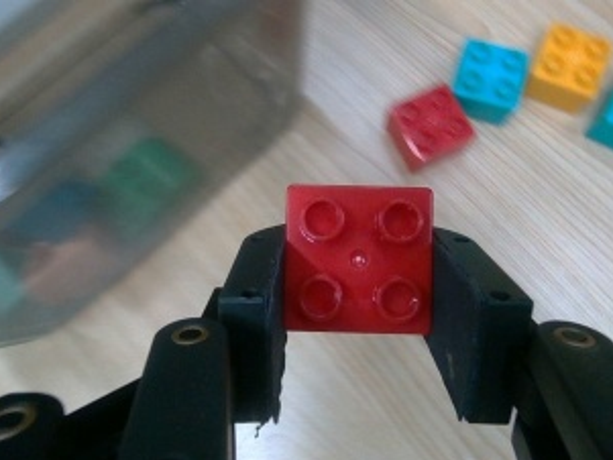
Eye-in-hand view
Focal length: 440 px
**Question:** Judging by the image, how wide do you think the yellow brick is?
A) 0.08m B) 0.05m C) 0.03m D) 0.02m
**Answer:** C

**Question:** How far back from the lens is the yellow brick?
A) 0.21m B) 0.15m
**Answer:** A

